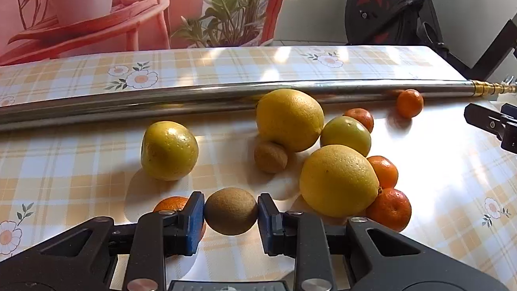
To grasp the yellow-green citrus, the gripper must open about 2 inches.
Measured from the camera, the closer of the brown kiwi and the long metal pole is the brown kiwi.
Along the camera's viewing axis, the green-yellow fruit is 9 inches out.
